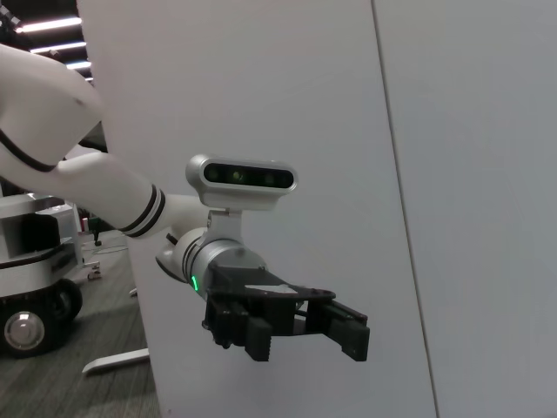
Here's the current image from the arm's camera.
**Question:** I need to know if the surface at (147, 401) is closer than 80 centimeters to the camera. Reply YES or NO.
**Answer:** NO

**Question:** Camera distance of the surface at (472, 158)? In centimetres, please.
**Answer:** 86.9 centimeters

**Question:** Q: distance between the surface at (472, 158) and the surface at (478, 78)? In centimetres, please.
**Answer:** 12.6 centimeters

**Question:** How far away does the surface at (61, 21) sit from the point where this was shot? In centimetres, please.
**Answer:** 483.7 centimeters

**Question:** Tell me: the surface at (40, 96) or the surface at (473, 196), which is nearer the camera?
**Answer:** the surface at (40, 96)

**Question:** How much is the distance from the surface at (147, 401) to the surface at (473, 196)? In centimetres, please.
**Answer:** 142.7 centimeters

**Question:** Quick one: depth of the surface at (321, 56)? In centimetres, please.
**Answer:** 82.1 centimeters

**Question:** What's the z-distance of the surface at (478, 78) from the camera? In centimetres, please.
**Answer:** 85.3 centimeters

